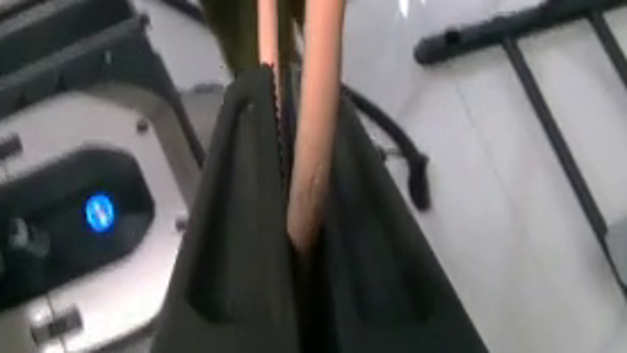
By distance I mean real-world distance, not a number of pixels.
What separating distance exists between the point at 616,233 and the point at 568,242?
0.180 metres

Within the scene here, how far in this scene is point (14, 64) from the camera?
1.404ft

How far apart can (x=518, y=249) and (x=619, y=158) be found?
20.7cm

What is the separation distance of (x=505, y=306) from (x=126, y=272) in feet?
2.589

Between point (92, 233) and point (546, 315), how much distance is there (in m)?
0.816

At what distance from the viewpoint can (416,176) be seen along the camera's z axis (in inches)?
43.03

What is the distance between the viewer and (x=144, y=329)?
38.5 centimetres

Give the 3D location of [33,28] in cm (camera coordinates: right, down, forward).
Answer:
(-16.9, -8.9, 42.2)

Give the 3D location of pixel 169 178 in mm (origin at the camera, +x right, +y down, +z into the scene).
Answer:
(-79, 1, 398)

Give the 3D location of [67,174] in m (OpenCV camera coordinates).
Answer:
(-0.141, -0.001, 0.408)

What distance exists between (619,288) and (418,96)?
384 millimetres

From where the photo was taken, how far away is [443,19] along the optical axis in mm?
1189

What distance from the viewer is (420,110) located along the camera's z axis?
3.771ft

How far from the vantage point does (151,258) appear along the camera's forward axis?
15.32 inches

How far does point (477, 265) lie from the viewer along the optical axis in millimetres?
1093

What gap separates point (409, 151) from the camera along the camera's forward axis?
112.0 centimetres

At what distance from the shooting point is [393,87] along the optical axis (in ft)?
3.795
